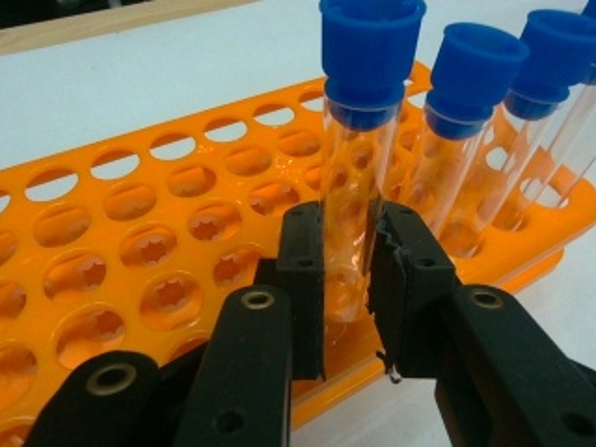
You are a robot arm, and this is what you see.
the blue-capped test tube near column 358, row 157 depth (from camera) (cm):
7.1
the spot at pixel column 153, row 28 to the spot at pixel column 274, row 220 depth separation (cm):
19.1
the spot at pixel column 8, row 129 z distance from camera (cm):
24.5
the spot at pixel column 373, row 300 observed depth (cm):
9.1
